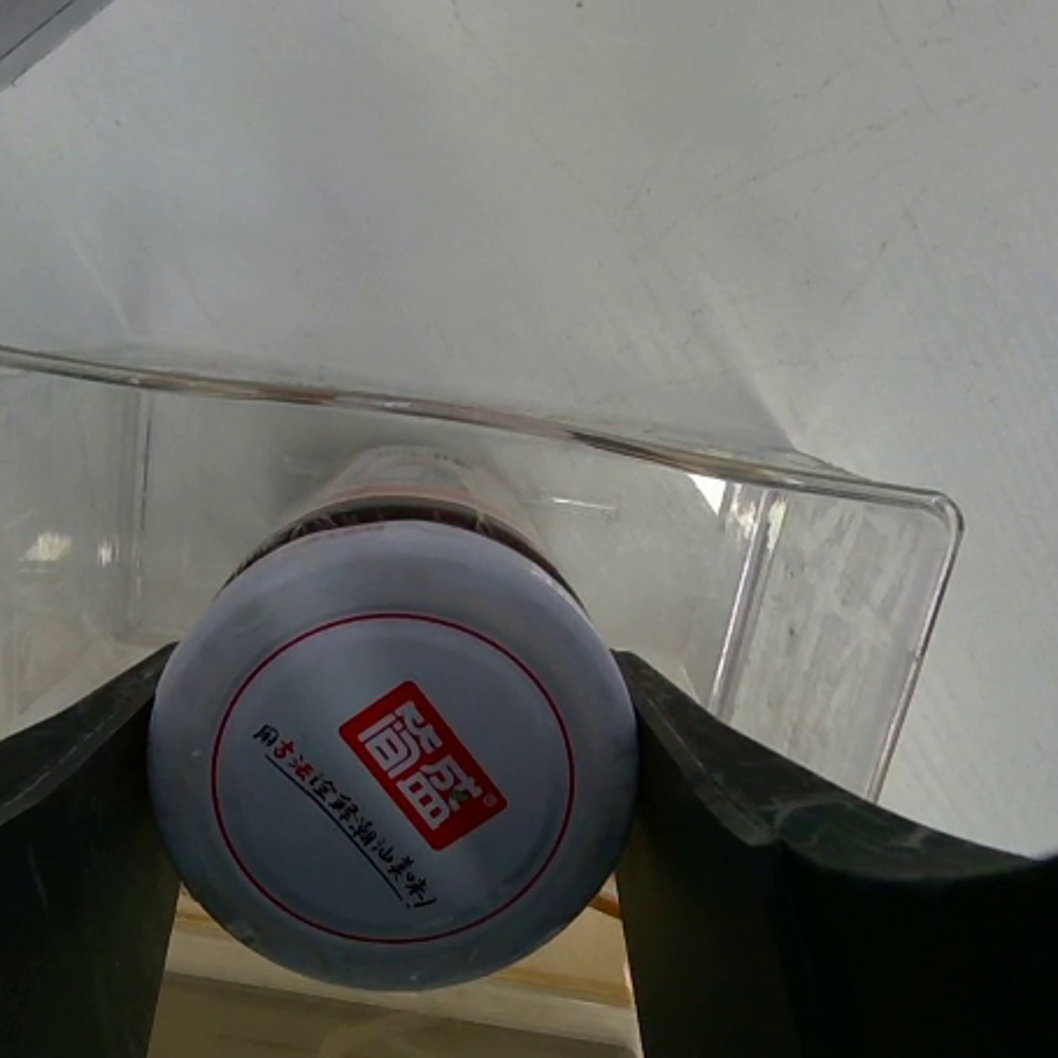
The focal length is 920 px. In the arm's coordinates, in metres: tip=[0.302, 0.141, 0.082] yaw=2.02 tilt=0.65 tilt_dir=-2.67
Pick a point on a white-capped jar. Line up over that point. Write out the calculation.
White-capped jar: at (394, 756)
Spot straight below the gripper: (403, 669)
Offset right in the picture ≈ 0.003 m
Offset up in the picture ≈ 0.005 m, after correcting for the viewing angle (in raw pixels, the point is below the landing spot)
Picture right, in the arm's axes = (cos(yaw), sin(yaw)) = (cos(2.02), sin(2.02)) = (-0.434, 0.901)
Picture up, in the arm's axes = (-sin(yaw), cos(yaw)) = (-0.901, -0.434)
Move = offset right × picture right + offset up × picture up = 0.003 × (-0.434, 0.901) + 0.005 × (-0.901, -0.434) = (-0.006, 0.001) m
Goal = tip + move = (0.302, 0.141) + (-0.006, 0.001) = (0.296, 0.142) m
Length of the move = √((-0.006)² + 0.001²) = 0.006 m
Already lined up (within 0.02 m)? 0.006 < 0.02, so yes
